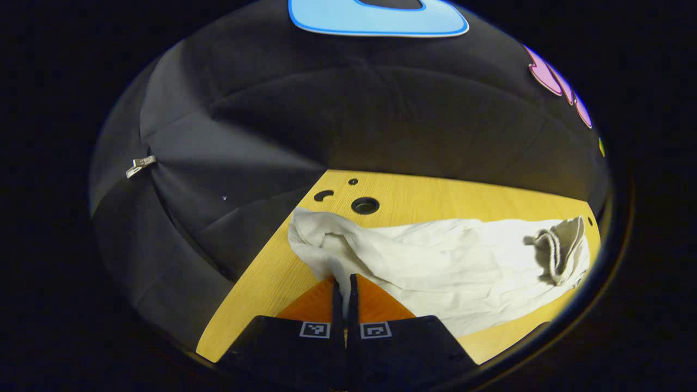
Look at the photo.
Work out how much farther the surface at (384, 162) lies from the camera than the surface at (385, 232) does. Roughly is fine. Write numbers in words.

ten centimetres

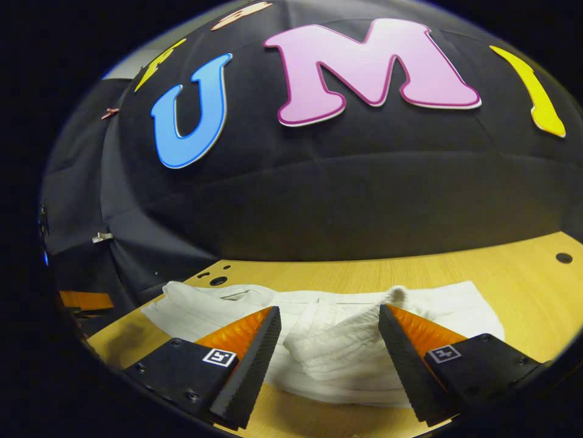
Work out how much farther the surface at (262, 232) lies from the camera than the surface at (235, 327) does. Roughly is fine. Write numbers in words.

thirty-eight centimetres

